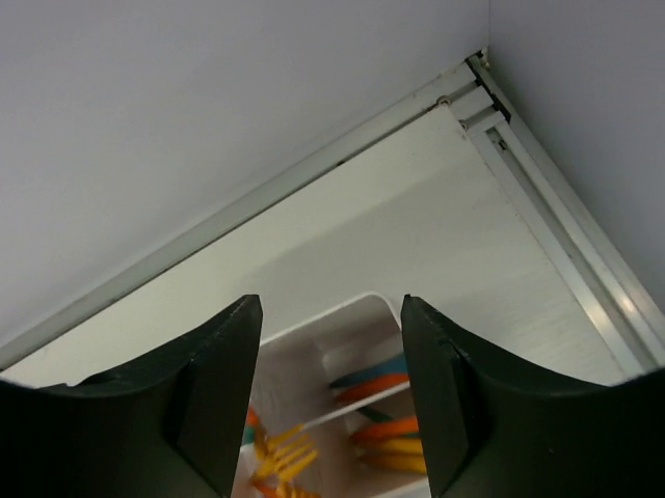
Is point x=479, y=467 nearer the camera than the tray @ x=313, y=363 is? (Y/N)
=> Y
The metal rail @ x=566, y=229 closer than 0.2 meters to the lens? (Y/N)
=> N
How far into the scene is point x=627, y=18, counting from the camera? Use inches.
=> 7.6
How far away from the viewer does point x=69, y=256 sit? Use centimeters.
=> 38.6
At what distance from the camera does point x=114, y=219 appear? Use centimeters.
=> 36.5
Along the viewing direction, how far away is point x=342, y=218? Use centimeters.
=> 36.3
